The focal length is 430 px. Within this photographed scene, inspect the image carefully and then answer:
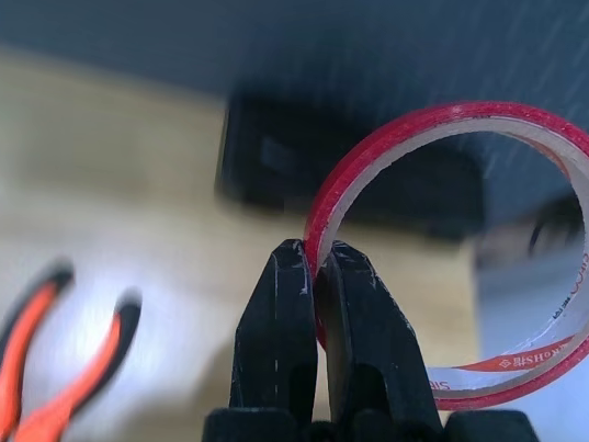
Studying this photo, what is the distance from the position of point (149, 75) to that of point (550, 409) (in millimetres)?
673

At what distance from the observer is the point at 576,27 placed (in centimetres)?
24.6

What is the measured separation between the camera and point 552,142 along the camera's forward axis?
118mm

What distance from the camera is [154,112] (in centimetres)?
30.3

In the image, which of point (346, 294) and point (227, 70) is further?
point (227, 70)

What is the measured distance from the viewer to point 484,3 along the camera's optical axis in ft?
0.762

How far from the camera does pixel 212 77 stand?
0.291 m

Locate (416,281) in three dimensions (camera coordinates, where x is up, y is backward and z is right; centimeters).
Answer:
(-4.7, -33.9, 9.4)

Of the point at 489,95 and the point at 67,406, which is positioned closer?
the point at 67,406

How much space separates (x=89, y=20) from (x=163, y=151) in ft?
0.292

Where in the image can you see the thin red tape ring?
(581, 197)

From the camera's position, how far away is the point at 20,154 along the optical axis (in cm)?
26.4

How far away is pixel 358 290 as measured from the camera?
0.103 metres

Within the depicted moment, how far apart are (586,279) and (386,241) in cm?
19.9

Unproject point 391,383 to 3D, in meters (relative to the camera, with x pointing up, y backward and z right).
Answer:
(-0.029, -0.077, 0.017)

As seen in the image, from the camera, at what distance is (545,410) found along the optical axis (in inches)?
24.58

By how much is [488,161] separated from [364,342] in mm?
324

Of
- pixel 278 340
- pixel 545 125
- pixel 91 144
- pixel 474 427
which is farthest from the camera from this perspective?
pixel 91 144
